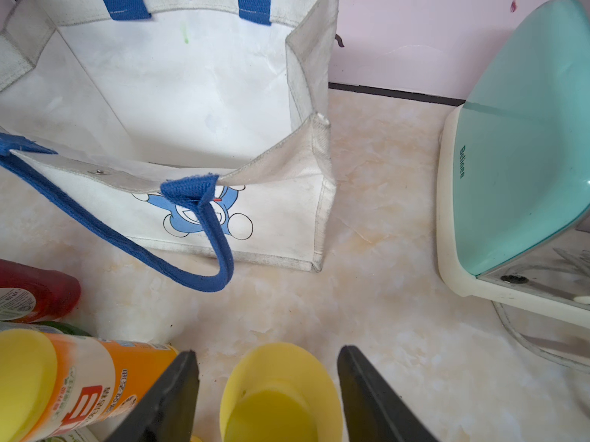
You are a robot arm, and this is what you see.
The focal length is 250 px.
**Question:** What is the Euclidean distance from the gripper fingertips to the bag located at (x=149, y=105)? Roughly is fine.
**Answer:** Around 14 inches, I'd say.

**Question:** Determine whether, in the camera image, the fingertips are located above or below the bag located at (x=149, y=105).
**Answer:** In the camera image, the fingertips are below the bag located at (x=149, y=105).

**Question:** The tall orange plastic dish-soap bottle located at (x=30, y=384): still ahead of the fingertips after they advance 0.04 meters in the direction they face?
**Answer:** No

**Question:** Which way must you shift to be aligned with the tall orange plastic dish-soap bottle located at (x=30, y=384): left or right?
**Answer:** The answer is left.

